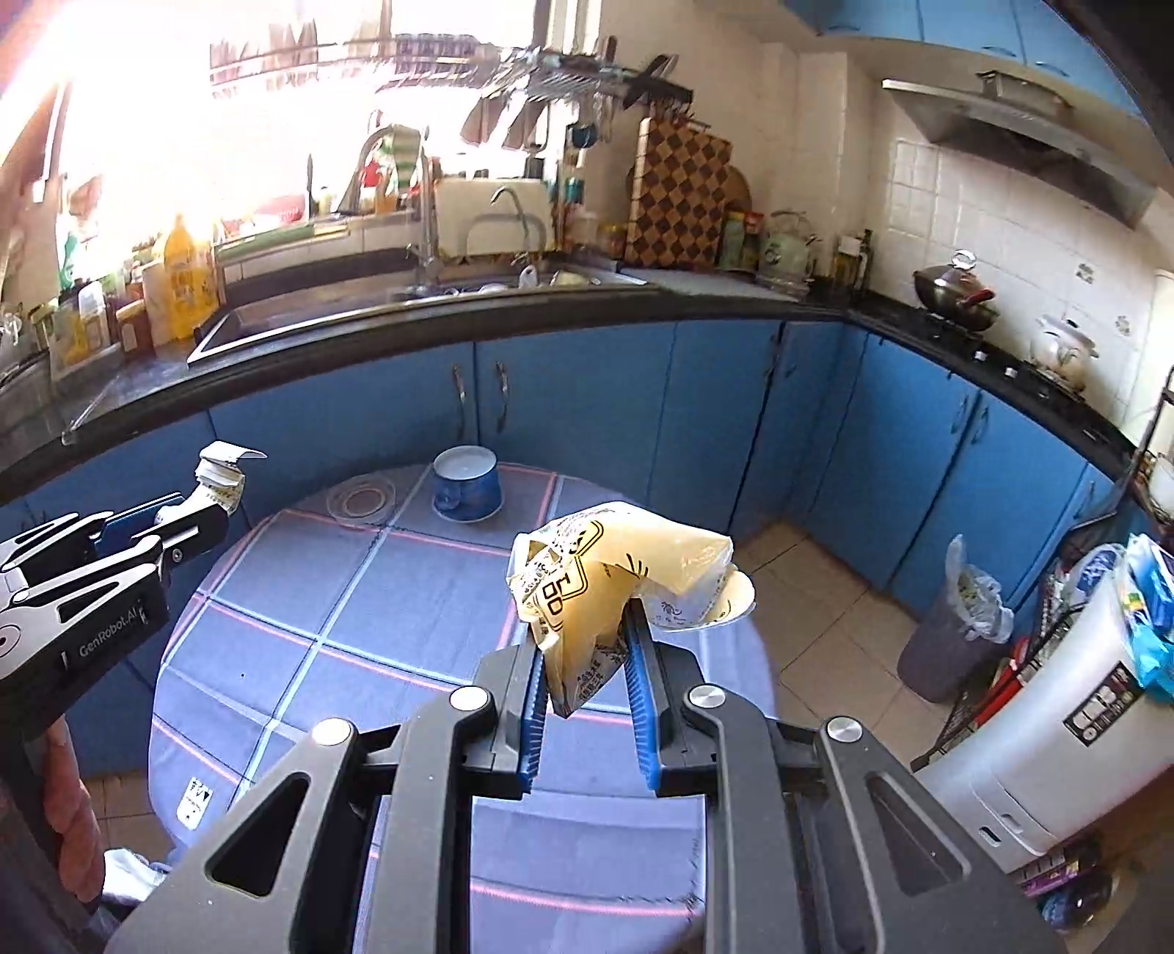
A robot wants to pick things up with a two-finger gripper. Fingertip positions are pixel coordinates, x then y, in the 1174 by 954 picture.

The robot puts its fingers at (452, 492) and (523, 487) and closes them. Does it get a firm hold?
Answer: No

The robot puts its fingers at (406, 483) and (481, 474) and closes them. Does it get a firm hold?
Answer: No

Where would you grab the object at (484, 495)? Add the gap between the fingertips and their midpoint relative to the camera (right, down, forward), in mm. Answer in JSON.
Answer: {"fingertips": [[429, 490], [506, 482]], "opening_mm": 90, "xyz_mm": [-136, -14, 503]}

